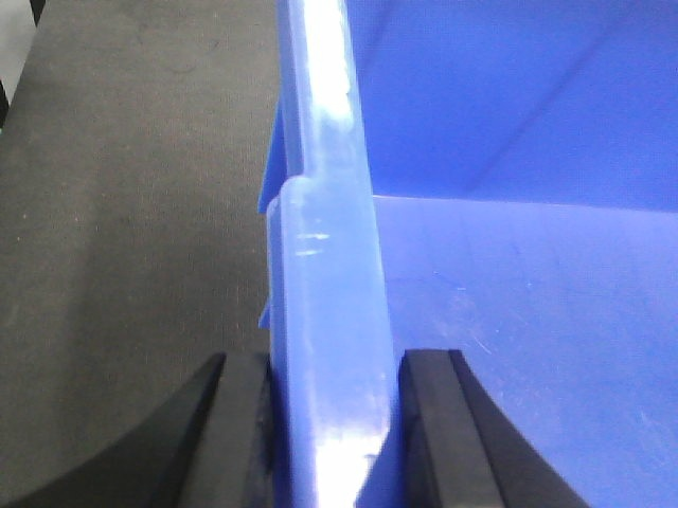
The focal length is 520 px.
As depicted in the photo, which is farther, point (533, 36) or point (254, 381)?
point (533, 36)

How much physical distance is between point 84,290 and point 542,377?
1.188 ft

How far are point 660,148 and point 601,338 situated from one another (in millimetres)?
122

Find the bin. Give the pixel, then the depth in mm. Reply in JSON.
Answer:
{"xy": [466, 286], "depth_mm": 309}

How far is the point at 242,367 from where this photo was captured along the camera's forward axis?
0.316 ft

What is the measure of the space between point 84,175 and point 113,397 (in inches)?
8.98

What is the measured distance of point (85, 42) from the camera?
0.627 meters

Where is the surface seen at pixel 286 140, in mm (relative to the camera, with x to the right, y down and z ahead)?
(-9, -22, 126)

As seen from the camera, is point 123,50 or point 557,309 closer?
point 557,309

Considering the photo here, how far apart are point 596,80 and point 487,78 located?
0.205 ft

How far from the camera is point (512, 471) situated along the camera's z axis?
0.233ft

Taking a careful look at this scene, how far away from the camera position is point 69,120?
556 millimetres

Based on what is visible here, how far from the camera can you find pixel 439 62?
229mm

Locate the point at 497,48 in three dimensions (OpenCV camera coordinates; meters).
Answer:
(0.075, -0.079, 0.229)

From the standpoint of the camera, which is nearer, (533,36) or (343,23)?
(343,23)

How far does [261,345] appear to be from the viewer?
1.473ft

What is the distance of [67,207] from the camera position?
19.40 inches

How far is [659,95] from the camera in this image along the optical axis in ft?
0.918
